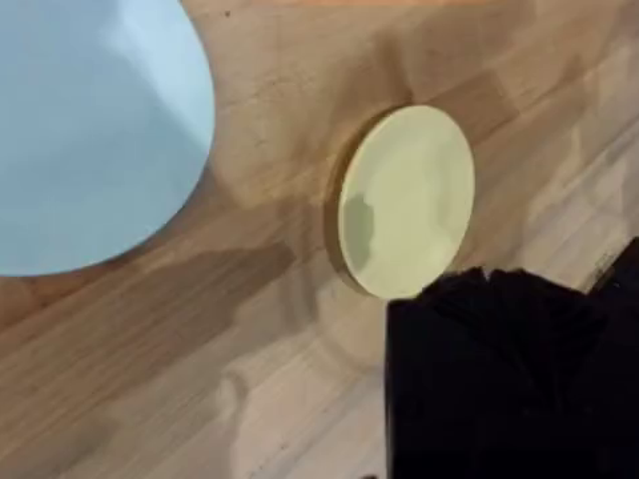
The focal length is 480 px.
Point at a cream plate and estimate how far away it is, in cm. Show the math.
Position in the image: (408, 190)
Edge pixels: (382, 297), (429, 107)
Span in the image = √((429 − 382)² + (297 − 107)²) = 196 px
True span ≈ 11.3 cm
Distance = focal length × true span / span in the image = 480 × 11.3 / 196 = 27.7 cm
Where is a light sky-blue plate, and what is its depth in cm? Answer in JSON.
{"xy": [84, 85], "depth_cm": 16.1}
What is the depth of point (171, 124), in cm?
18.0
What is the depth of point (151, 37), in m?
0.17
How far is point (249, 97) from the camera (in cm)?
20.7
